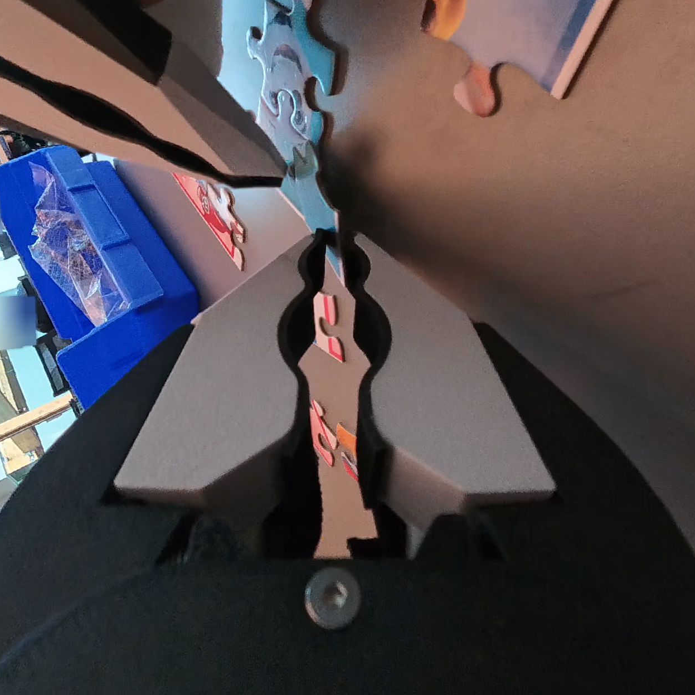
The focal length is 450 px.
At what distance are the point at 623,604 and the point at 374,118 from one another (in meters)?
0.12

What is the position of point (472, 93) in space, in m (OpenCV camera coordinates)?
(0.028, -0.057, 0.093)

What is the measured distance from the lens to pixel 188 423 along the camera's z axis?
0.247ft

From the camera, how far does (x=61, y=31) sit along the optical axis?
3.47 inches

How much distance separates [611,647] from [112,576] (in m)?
0.06

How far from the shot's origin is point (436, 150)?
10.9 centimetres

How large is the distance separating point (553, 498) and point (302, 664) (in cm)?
3.9

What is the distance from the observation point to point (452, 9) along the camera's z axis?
0.285 ft

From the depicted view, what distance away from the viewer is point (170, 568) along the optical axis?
0.06 metres

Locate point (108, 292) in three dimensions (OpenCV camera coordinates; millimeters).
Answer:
(-193, -49, 354)

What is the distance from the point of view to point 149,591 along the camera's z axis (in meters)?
0.05

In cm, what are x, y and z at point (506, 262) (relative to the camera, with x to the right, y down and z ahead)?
(3.9, -2.2, 10.9)

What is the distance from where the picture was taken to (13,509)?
0.06 meters

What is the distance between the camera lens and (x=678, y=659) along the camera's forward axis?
0.178 feet

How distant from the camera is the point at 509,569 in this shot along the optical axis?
2.22 inches

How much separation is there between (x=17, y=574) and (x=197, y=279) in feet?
0.97

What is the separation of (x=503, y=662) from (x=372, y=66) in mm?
123
